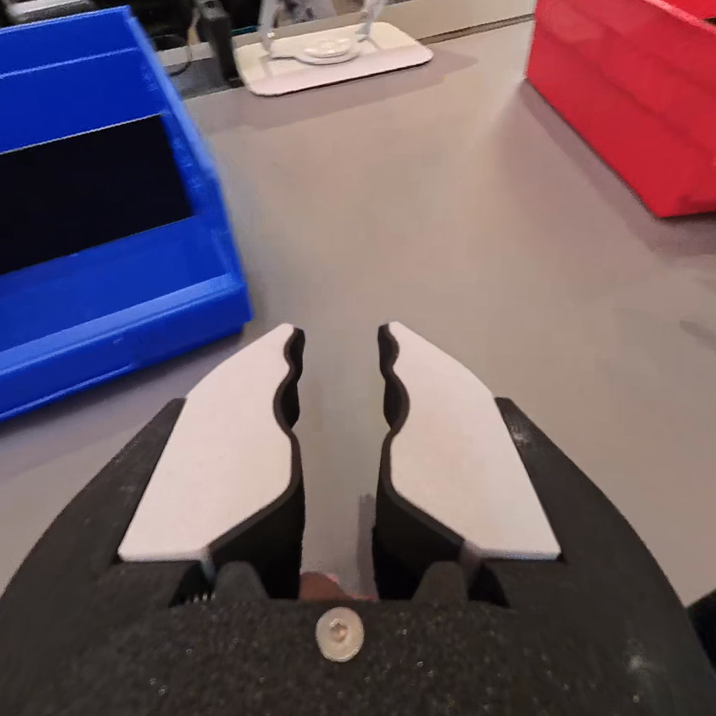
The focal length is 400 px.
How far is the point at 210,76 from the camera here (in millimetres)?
483

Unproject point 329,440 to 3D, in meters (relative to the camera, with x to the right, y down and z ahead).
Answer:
(-0.015, 0.042, 0.201)

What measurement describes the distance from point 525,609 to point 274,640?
1.34 inches

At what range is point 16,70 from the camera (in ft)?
0.988

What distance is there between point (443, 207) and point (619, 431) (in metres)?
0.200

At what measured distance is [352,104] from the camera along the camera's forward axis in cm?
42.1

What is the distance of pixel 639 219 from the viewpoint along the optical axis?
0.963ft

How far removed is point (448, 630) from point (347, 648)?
1.3cm

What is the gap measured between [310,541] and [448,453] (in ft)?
0.392

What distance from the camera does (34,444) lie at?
0.668 feet

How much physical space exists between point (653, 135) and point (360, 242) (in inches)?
8.34

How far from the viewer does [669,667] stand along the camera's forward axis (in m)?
0.051

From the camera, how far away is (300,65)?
48.0cm

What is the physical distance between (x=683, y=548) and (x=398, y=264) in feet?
0.688

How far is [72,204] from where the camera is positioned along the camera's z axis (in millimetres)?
265

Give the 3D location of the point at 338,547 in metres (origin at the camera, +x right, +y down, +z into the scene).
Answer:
(-0.009, 0.082, 0.172)

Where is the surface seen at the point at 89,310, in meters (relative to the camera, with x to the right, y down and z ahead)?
(-0.178, -0.031, 0.256)

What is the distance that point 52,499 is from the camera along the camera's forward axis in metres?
0.187
